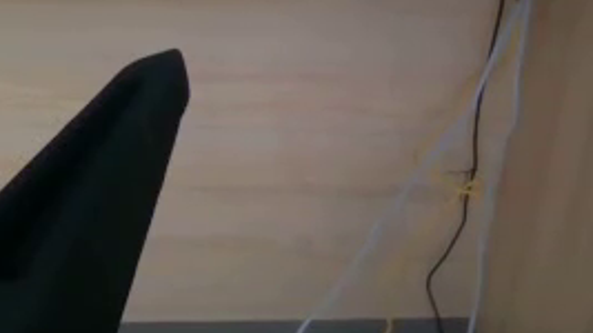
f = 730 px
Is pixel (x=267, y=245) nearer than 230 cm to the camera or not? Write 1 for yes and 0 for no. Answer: 1
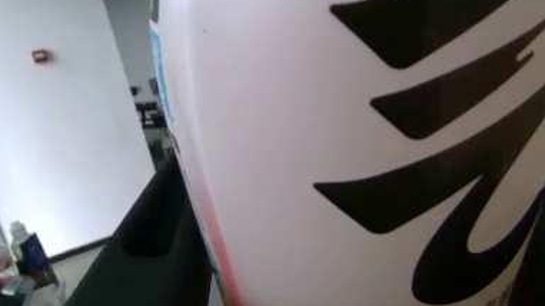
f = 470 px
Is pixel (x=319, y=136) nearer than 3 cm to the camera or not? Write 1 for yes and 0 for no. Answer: 0
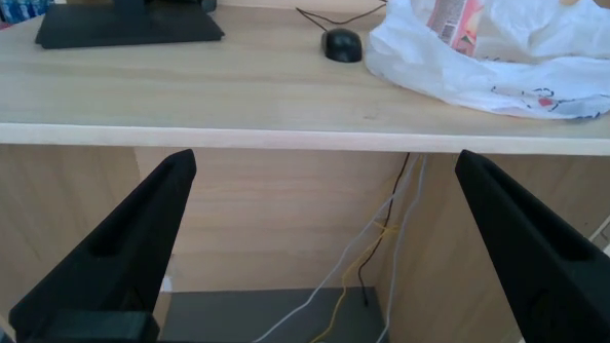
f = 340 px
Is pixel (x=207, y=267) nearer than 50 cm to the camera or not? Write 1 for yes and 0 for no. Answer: 0
